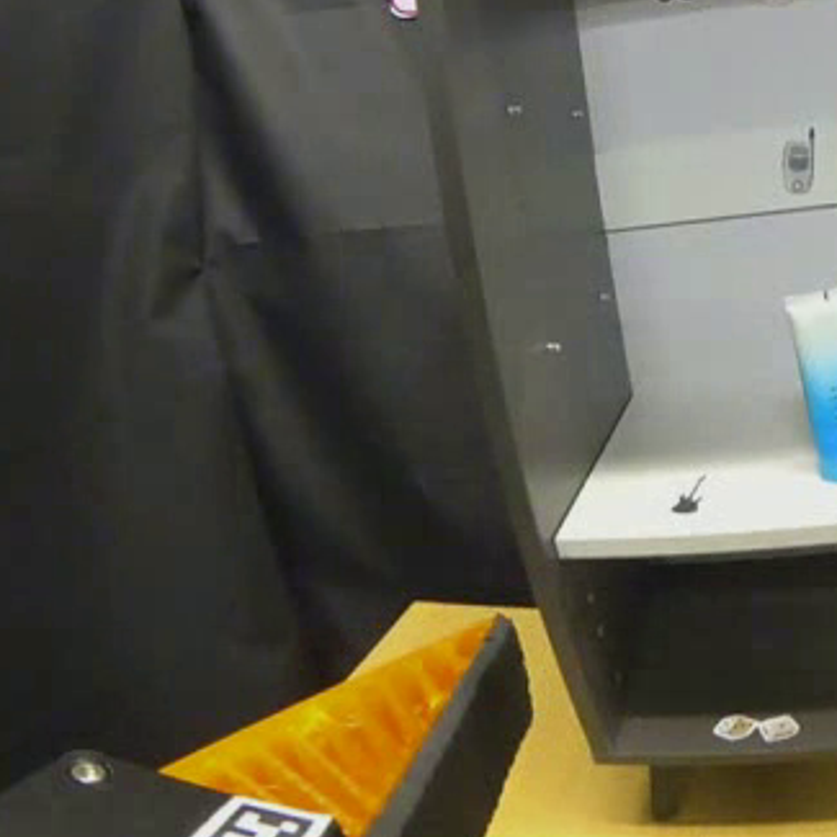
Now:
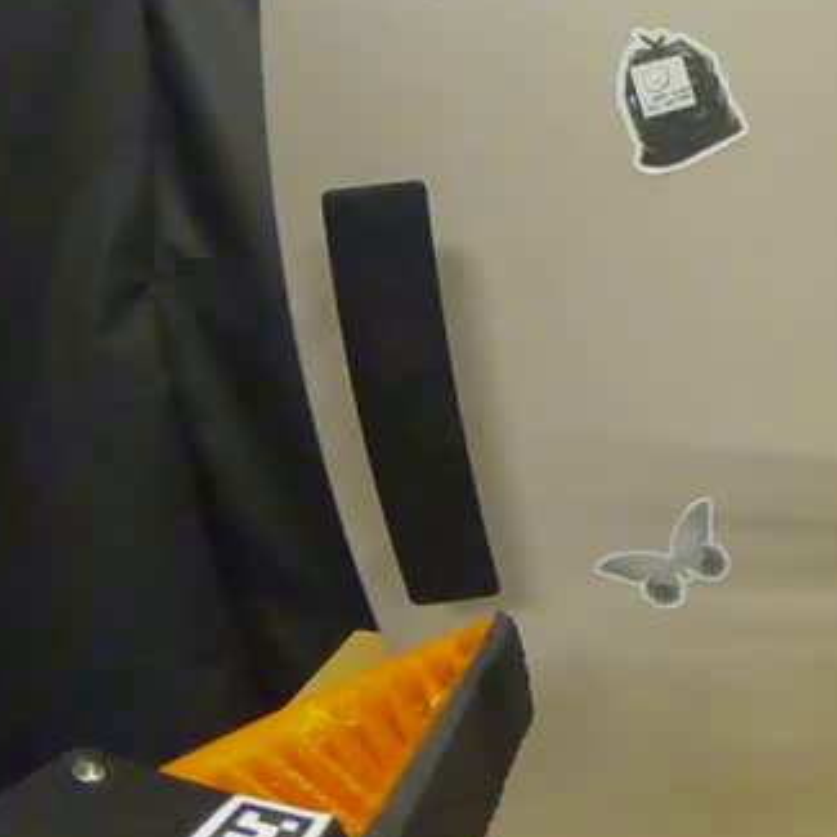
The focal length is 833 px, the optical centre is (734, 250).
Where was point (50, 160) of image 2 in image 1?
[98, 153]
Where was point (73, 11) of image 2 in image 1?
[114, 8]
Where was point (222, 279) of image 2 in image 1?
[274, 263]
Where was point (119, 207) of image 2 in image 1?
[169, 196]
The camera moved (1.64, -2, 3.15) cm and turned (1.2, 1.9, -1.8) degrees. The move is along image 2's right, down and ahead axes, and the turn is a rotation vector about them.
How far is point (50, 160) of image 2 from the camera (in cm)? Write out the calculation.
Same point in image 1: (98, 153)
Lens distortion: too large to triangulate
Depth ≈ 67.8 cm
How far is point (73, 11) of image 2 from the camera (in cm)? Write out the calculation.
Same point in image 1: (114, 8)
Lens distortion: too large to triangulate
Depth ≈ 70.3 cm
